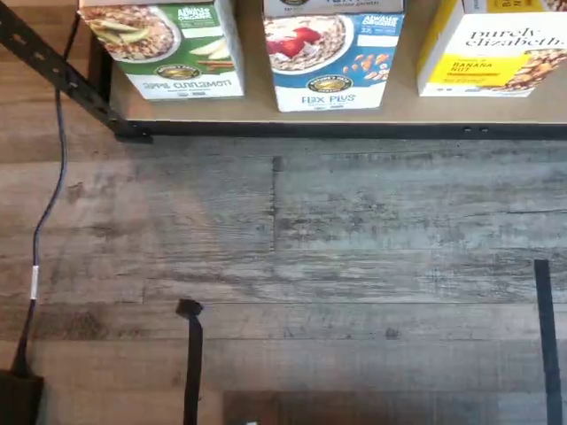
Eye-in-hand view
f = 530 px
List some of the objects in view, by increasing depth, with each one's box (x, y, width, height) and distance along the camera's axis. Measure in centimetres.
1. yellow and white box: [417, 0, 150, 97]; 52.4 cm
2. blue cereal box: [264, 0, 140, 112]; 52.6 cm
3. green oatmeal box: [79, 0, 165, 100]; 54.3 cm
4. black metal shelf: [0, 1, 567, 142]; 58.3 cm
5. black power adapter: [0, 13, 79, 412]; 71.0 cm

